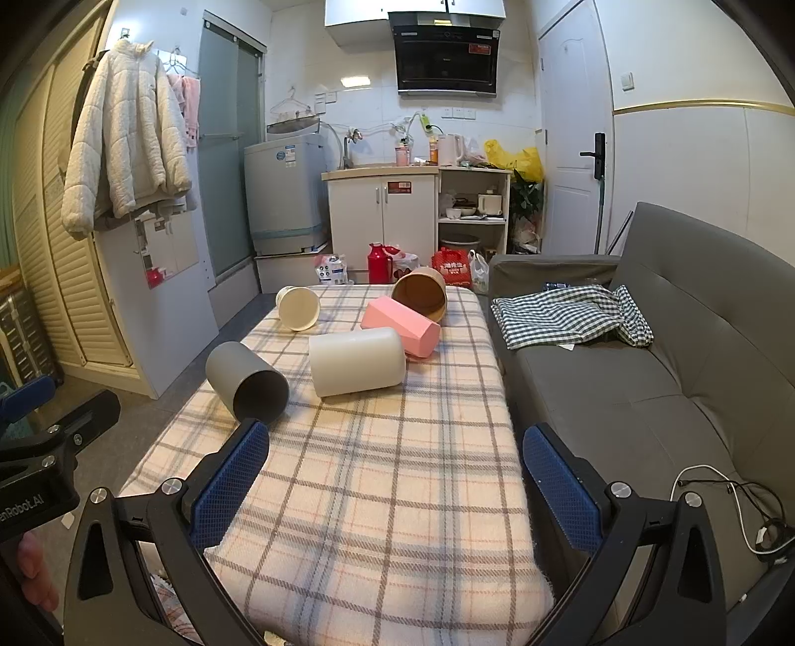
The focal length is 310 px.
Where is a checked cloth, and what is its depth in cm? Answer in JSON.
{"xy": [382, 523], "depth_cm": 21.2}
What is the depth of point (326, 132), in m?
1.952
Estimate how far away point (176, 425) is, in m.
0.295
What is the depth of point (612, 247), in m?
1.068
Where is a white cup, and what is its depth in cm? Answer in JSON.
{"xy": [296, 303], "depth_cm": 48.6}
